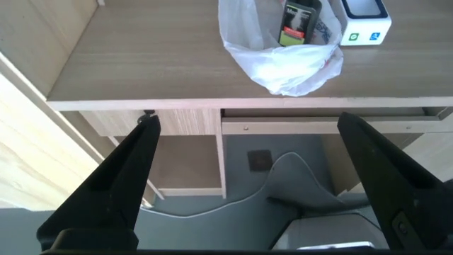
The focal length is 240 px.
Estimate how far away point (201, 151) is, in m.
1.032
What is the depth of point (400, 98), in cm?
41.9
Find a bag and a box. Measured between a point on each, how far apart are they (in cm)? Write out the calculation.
Bag: pixel (291, 69), depth ~ 37.6 cm
Box: pixel (362, 15), depth ~ 46.3 cm
Gap across the image ~ 21.5 cm
Depth gap = 46.3 - 37.6 = 8.7 cm
Distance = sqrt(gap across the image**2 + depth gap**2) = sqrt(21.5**2 + 8.7**2) = 23.2 cm
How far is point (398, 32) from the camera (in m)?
0.529
